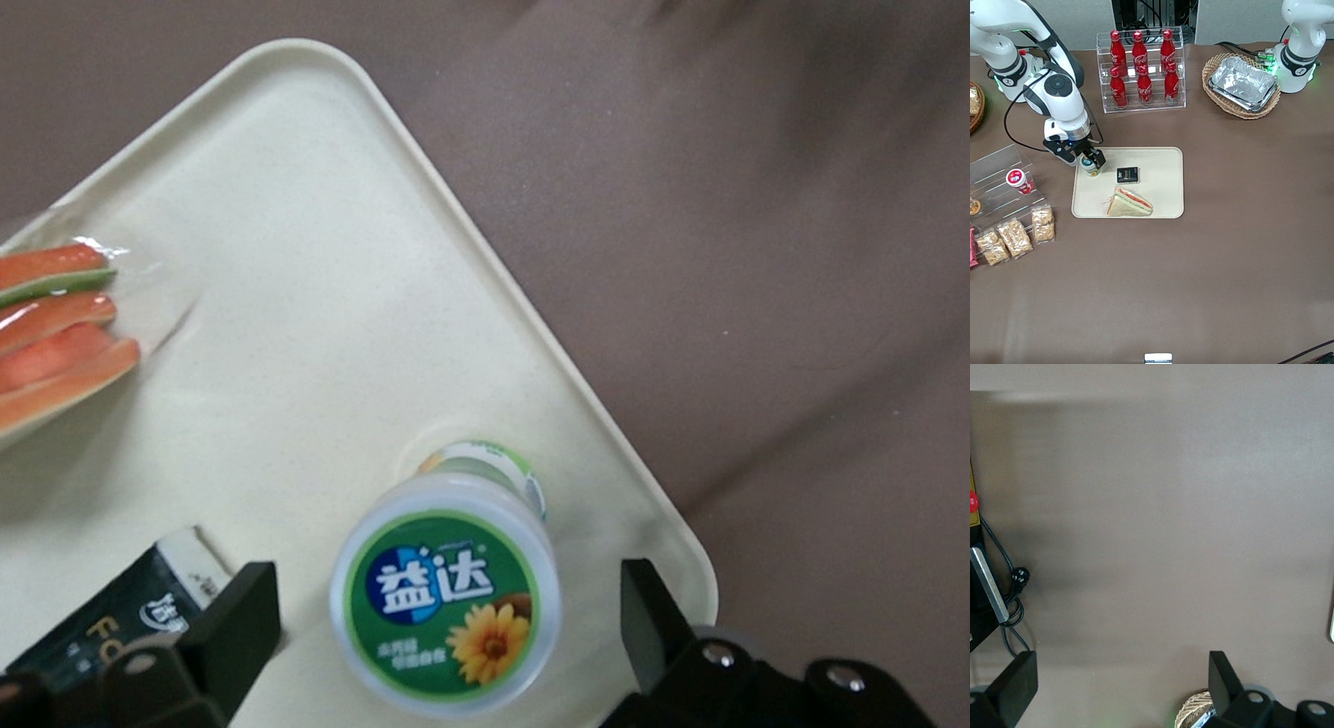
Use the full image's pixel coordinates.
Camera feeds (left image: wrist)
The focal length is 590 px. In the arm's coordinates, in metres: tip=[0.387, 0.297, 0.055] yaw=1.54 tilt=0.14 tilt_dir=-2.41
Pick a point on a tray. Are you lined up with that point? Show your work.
Tray: pixel (320, 304)
Where the gripper would land: (454, 565)
Error right in the picture: about -0.058 m
Error up in the picture: about 0.075 m
Picture right, in the arm's axes = (cos(yaw), sin(yaw)) = (cos(1.54), sin(1.54)) = (0.031, 1.000)
Picture up, in the arm's axes = (-sin(yaw), cos(yaw)) = (-1.000, 0.031)
Move = error right * picture right + error up * picture up = -0.058 * (0.031, 1.000) + 0.075 * (-1.000, 0.031) = (-0.077, -0.056) m
Goal = tip + move = (0.387, 0.297) + (-0.077, -0.056) = (0.310, 0.241) m
Distance to move = sqrt((-0.077)^2 + (-0.056)^2) = 0.095 m
Lined up (within 0.02 m)? 0.095 >= 0.02, so no
